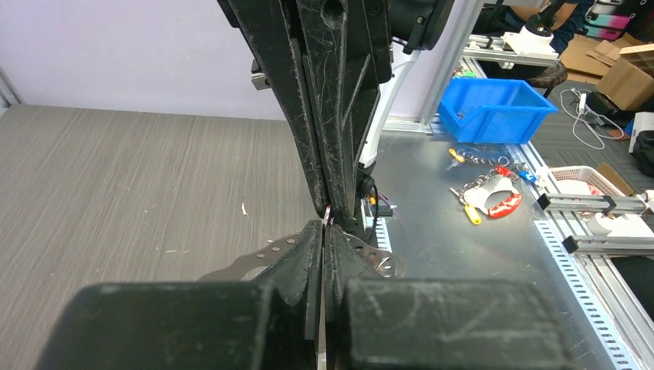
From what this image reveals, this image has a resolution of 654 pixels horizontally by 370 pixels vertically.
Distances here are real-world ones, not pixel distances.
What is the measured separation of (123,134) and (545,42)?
1.41 m

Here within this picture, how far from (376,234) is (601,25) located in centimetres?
463.3

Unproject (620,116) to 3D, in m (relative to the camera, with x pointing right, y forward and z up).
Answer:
(2.330, 2.616, 0.565)

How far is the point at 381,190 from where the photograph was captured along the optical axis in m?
0.73

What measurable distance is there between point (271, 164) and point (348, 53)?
1.979ft

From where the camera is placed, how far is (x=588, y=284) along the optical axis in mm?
631

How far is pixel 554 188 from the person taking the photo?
78.9 centimetres

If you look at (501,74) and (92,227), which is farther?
(501,74)

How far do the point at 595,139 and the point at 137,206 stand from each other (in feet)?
9.66

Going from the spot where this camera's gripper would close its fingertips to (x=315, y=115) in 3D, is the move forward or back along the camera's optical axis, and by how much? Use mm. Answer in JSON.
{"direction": "back", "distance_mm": 18}

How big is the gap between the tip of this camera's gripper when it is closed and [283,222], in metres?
0.50

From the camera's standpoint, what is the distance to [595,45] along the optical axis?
3.64 m

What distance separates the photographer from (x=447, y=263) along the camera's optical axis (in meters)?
0.63

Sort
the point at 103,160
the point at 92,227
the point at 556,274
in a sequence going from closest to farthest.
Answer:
the point at 92,227 < the point at 556,274 < the point at 103,160

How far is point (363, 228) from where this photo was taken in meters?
0.64

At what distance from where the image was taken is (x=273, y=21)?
123 millimetres

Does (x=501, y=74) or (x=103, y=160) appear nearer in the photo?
(x=103, y=160)

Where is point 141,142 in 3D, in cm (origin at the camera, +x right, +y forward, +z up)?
(-41.2, 73.7, 9.8)

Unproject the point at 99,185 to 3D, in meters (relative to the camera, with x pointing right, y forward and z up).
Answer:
(-0.445, 0.648, 0.004)

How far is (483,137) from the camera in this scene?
85.5cm

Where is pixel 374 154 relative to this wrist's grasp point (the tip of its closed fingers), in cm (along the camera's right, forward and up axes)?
(8.2, 41.0, 7.2)

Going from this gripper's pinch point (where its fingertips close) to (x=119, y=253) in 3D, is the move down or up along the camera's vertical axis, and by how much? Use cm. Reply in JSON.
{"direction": "down", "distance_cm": 9.4}

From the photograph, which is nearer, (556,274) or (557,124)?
(556,274)

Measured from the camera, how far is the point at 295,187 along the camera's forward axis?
706mm

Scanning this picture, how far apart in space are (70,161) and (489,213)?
0.89 metres

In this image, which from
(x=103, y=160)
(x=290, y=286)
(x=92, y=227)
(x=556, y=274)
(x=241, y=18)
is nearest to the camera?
(x=290, y=286)

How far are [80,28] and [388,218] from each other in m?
0.74
